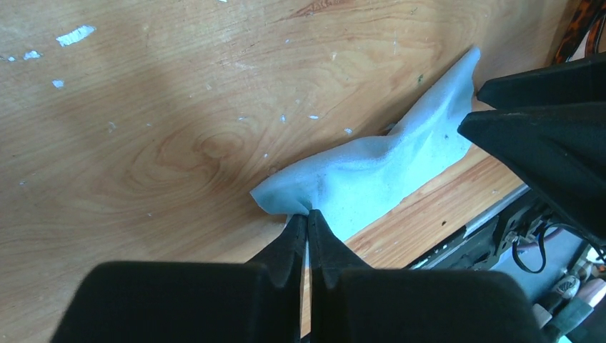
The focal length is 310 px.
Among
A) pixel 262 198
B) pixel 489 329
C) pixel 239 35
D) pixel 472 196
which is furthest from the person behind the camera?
pixel 472 196

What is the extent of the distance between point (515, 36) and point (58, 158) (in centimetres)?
21.5

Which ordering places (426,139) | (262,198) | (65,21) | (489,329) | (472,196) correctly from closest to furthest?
1. (489,329)
2. (65,21)
3. (262,198)
4. (426,139)
5. (472,196)

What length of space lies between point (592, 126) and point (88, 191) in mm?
181

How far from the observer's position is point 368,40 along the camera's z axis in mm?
121

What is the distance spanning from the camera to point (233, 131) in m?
0.111

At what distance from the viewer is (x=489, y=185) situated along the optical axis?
25.0 cm

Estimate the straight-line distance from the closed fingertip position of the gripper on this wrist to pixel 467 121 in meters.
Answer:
0.092

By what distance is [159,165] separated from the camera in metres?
0.103

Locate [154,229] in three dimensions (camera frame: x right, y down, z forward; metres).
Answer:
(-0.058, 0.020, 0.115)

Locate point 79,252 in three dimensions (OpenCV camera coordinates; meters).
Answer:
(-0.078, 0.027, 0.104)

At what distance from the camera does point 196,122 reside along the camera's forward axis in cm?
10.3

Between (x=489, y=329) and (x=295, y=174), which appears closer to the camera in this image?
(x=489, y=329)

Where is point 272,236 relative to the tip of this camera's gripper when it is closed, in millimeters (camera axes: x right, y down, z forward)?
(-17, 12, 0)

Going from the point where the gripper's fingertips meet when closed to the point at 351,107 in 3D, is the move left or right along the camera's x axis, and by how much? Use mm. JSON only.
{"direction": "right", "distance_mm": 19}

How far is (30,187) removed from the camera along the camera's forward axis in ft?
0.286

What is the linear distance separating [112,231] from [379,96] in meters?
0.119

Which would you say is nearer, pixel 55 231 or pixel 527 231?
pixel 55 231

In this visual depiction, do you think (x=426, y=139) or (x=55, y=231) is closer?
(x=55, y=231)

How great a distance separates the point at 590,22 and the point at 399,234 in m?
0.174

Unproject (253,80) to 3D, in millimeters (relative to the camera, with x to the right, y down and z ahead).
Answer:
(-19, -32, 105)

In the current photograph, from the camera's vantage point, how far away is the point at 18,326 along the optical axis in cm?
10.7

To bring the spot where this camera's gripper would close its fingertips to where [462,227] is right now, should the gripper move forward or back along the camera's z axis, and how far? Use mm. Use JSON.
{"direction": "forward", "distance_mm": 122}

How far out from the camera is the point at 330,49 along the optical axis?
114 mm

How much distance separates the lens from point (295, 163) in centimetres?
13.3

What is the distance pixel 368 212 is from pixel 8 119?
152 millimetres

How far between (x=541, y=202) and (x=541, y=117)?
24.5cm
